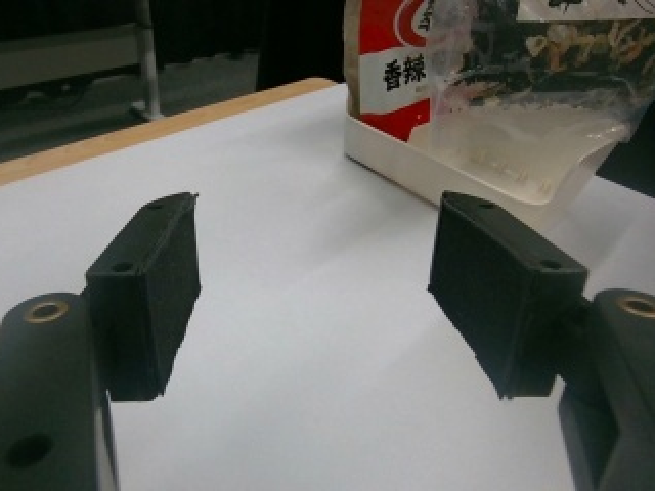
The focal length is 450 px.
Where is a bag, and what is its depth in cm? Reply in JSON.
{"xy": [512, 62], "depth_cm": 27.2}
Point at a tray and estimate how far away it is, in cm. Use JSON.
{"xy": [428, 166], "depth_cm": 41.3}
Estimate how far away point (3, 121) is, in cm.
182.4
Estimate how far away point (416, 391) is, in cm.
27.6
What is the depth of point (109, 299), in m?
0.07
